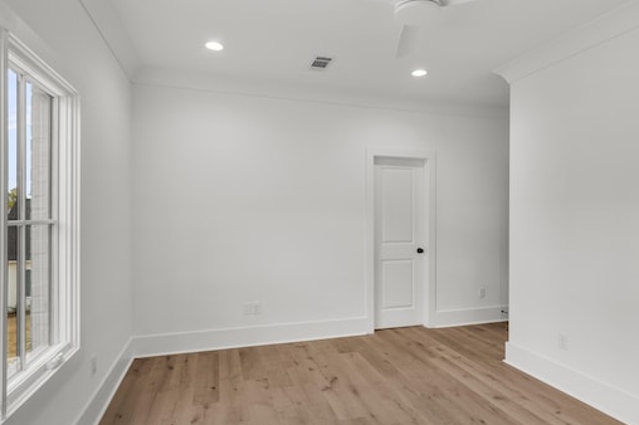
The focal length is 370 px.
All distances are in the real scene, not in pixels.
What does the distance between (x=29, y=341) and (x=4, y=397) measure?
20.7 inches

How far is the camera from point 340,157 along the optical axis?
13.2 feet

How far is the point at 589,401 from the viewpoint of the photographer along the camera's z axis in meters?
2.53

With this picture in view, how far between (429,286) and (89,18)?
12.7 ft

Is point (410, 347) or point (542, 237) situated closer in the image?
point (542, 237)

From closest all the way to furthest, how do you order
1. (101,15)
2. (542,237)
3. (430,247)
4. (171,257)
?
(101,15), (542,237), (171,257), (430,247)

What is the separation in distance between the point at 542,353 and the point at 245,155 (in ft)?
10.4

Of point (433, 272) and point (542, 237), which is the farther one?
point (433, 272)

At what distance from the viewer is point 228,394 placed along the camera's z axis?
2733 millimetres

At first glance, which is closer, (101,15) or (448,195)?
(101,15)

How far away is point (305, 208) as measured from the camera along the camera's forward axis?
3.91 meters

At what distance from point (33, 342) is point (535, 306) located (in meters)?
3.39

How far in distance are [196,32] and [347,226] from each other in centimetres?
230

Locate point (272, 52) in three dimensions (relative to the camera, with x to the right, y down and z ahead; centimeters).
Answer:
(-38, -131, 306)

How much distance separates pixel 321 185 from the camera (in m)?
3.96

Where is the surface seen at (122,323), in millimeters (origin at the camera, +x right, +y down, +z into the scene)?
(-1622, 921, 3099)

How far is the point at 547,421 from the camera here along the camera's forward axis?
91.0 inches

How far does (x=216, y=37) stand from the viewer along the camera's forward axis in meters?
2.82

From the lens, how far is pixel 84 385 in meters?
2.16

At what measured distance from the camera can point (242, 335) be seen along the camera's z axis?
145 inches

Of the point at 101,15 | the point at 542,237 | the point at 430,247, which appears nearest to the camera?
the point at 101,15

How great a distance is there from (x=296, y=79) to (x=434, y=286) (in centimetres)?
274

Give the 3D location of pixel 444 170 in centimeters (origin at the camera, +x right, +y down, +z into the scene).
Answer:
(149, -50, 436)
